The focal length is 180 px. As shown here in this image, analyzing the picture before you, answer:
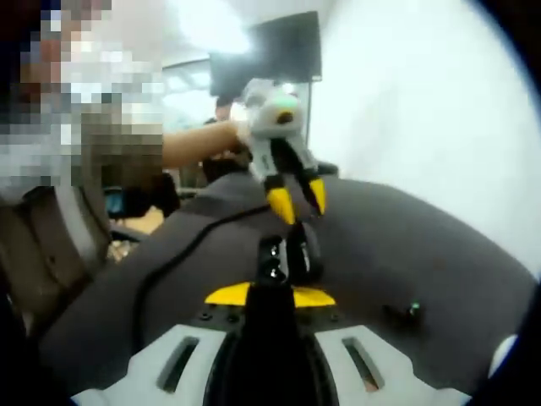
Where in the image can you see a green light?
(415, 305)

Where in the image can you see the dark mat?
(439,254)

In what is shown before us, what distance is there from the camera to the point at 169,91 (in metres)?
2.18

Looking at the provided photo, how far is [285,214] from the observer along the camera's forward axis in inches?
8.79

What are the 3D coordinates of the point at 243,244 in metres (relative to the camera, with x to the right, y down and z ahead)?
(-0.029, 0.044, 0.189)

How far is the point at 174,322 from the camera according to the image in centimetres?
8.5

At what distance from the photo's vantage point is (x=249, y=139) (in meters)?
0.25

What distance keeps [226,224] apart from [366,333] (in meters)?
0.21

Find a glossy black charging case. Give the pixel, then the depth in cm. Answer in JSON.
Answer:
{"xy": [283, 254], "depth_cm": 11.3}

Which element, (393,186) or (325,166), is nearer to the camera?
(393,186)

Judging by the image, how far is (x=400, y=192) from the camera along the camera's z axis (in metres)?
0.56

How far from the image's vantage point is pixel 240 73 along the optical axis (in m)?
0.74

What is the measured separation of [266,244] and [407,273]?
0.500 ft

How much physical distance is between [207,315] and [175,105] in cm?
313.2

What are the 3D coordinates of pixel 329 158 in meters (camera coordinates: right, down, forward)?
(0.529, -0.414, 1.519)

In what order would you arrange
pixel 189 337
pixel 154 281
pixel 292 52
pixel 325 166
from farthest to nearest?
pixel 325 166 → pixel 292 52 → pixel 154 281 → pixel 189 337

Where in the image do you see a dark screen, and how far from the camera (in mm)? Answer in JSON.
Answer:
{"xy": [266, 51], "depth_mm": 609}

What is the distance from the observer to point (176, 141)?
0.29 m

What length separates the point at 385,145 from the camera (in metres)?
0.72

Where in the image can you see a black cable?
[181,257]

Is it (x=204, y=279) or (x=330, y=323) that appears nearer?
(x=330, y=323)

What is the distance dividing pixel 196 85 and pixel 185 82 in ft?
0.74
